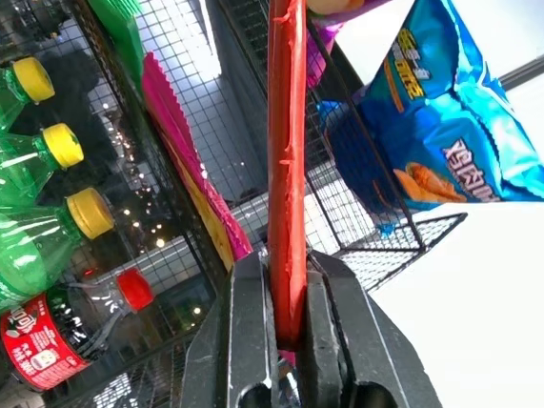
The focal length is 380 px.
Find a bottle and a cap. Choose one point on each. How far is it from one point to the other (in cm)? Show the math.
Bottle: pixel (31, 348), depth ≈ 23.2 cm
Cap: pixel (90, 214), depth ≈ 23.9 cm
Gap in the image plane ≈ 9.1 cm
Depth gap = 23.9 - 23.2 = 0.7 cm
Distance = sqrt(gap in the image plane^2 + depth gap^2) = sqrt(9.1^2 + 0.7^2) = 9.1 cm
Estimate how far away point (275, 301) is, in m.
0.075
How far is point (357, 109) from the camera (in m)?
0.333
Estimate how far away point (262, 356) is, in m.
0.063
